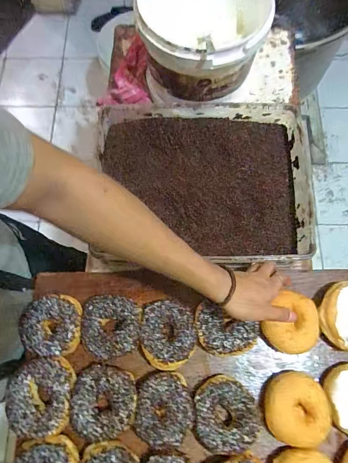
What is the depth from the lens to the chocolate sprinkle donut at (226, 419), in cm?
47.8
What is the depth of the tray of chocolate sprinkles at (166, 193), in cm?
57.3
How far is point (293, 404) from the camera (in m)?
0.459
